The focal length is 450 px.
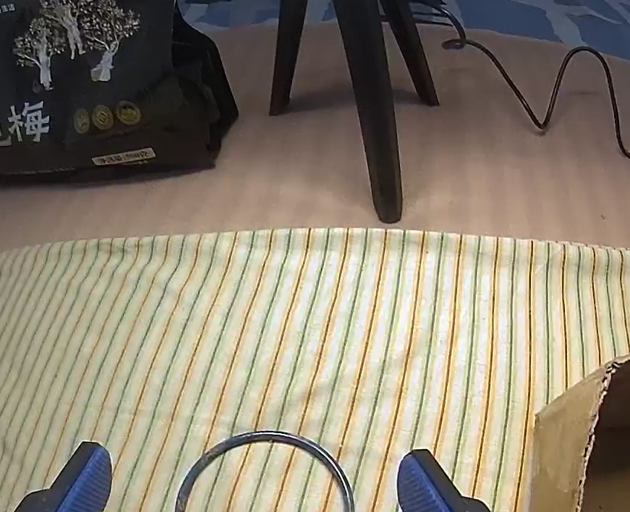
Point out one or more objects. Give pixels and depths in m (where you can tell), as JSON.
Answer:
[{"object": "black snack bag", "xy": [71, 72], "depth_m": 0.234}, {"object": "black tripod", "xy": [354, 43], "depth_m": 0.196}, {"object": "black cable", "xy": [616, 116]}]

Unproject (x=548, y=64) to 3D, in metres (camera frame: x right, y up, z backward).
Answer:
(0.204, 0.170, -0.320)

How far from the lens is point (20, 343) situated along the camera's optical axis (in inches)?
8.20

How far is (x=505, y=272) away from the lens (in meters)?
0.20

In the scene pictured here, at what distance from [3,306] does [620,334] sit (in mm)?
343

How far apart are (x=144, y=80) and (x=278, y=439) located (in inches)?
7.98

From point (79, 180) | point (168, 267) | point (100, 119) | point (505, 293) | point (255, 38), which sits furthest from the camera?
point (255, 38)

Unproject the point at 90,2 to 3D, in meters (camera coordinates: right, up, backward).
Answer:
(-0.123, 0.158, -0.209)

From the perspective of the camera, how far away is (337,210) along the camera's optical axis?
0.799 feet

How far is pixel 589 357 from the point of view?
171 millimetres

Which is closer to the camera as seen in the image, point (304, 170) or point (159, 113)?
point (159, 113)

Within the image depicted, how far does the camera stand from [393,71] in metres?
0.33

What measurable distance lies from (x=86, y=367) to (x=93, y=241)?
3.23 inches

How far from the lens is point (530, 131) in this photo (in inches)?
10.60

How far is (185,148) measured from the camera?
263 mm

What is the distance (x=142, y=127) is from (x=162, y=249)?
79mm

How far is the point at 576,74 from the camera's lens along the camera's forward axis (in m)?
0.31

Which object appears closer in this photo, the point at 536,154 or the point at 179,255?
the point at 179,255
